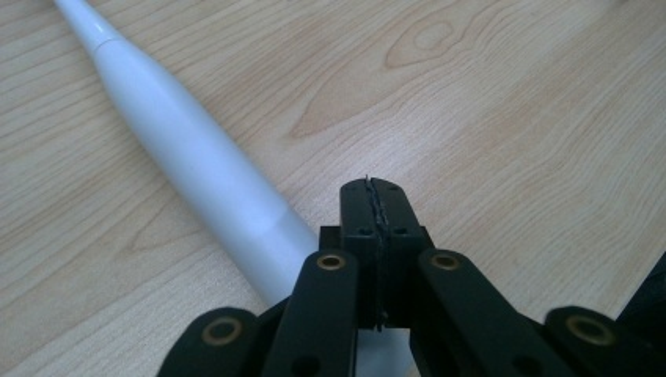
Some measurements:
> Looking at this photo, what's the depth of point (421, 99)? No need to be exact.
about 15 centimeters
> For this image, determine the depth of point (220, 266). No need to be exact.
about 12 centimeters
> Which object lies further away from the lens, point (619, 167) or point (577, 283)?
point (619, 167)
